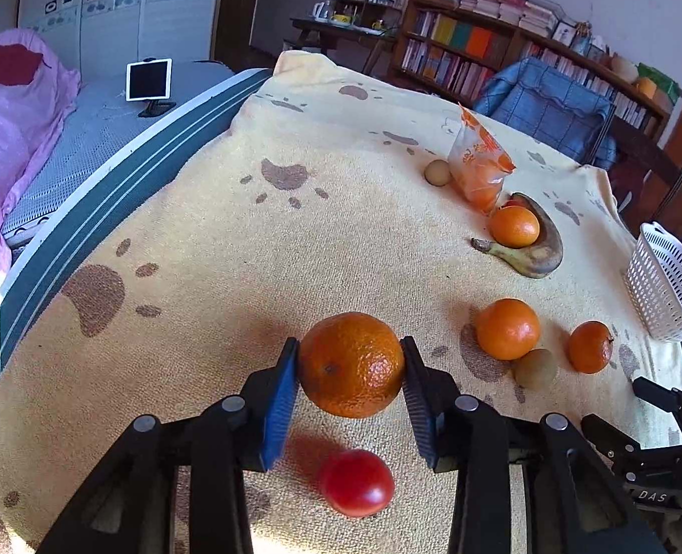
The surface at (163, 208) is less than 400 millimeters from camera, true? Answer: Yep.
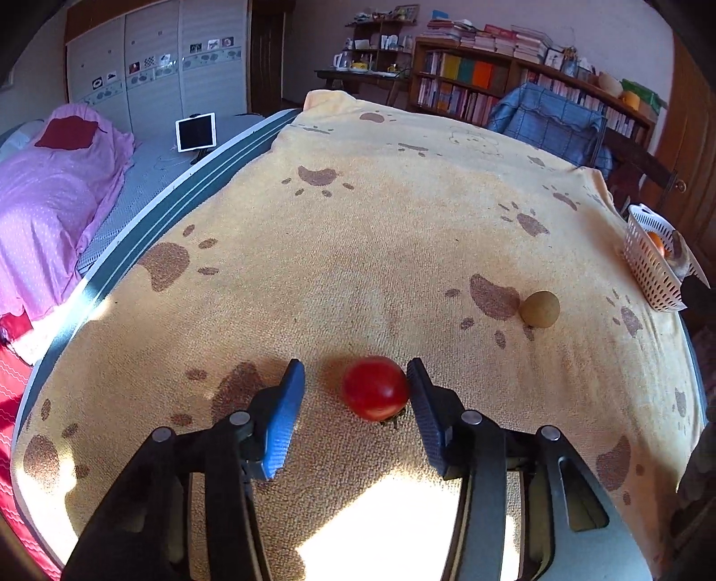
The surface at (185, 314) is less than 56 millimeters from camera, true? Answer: Nope.
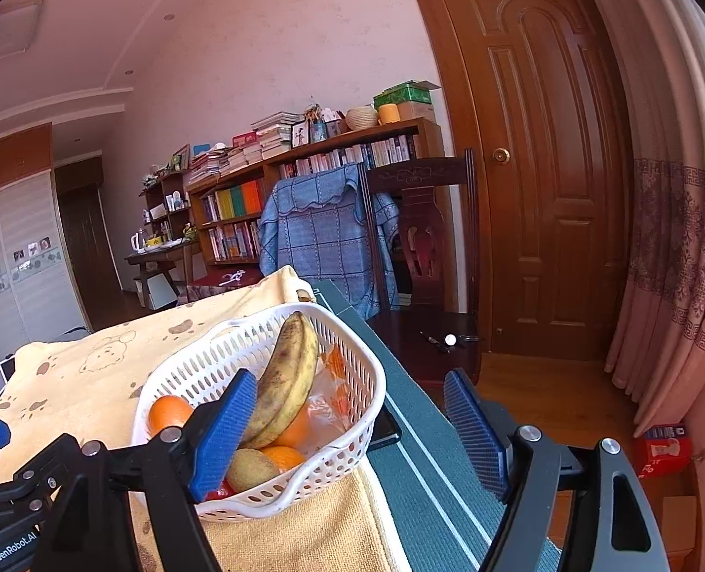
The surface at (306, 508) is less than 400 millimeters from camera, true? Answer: Yep.
